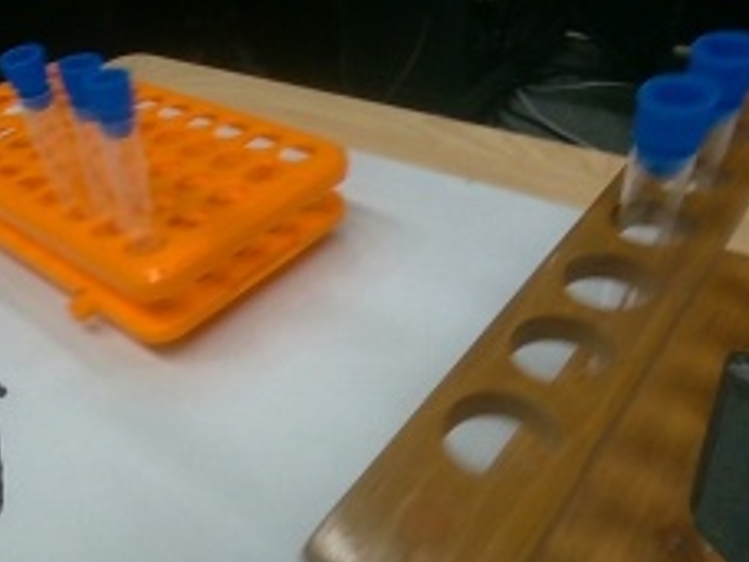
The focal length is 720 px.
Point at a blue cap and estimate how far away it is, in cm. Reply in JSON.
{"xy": [730, 50], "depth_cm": 18.0}
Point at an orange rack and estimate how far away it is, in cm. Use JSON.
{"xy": [244, 175], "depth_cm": 31.9}
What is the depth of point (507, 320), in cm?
17.0
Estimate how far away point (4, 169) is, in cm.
35.5
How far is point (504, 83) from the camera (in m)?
1.759
